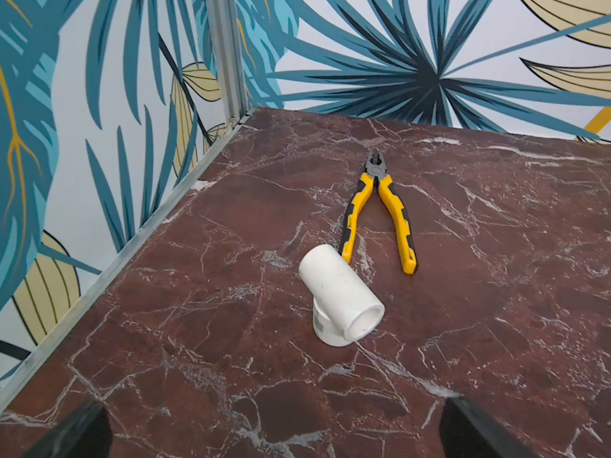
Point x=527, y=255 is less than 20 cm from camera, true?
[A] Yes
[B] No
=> B
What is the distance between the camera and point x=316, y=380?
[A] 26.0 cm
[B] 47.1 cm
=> A
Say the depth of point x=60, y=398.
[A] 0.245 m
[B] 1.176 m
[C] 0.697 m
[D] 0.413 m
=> A
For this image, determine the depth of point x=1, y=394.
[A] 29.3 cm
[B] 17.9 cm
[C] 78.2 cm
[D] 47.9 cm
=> A
